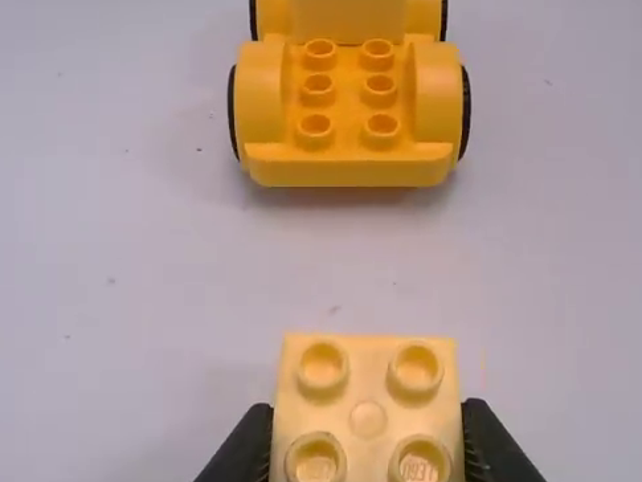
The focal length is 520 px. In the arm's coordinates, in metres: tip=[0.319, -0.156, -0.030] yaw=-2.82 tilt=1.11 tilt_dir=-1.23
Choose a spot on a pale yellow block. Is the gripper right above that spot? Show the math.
Pale yellow block: pixel (348, 3)
Spot straight below the gripper: (367, 434)
Error right in the picture ≈ -0.003 m
Error up in the picture ≈ 0.109 m
Picture right, in the arm's axes = (cos(yaw), sin(yaw)) = (cos(-2.82), sin(-2.82)) = (-0.949, -0.316)
Picture up, in the arm's axes = (-sin(yaw), cos(yaw)) = (0.316, -0.949)
Move = error right * picture right + error up * picture up = -0.003 * (-0.949, -0.316) + 0.109 * (0.316, -0.949) = (0.037, -0.102) m
New position = tip + move = (0.319, -0.156) + (0.037, -0.102) = (0.356, -0.258) m
Length of the move = sqrt(0.037^2 + (-0.102)^2) = 0.109 m
Lined up (within 0.02 m)? 0.109 >= 0.02, so no
